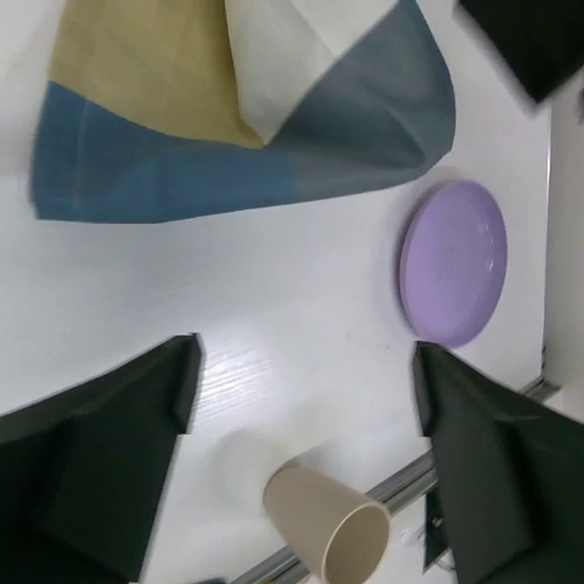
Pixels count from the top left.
what sideways move puts the gripper in line with the beige cup at (344, 540)?
Answer:
Right 2.6 centimeters
What is the projected distance from the fingertips to the beige cup at (344, 540) along the approach direction?
Answer:
2.0 centimeters
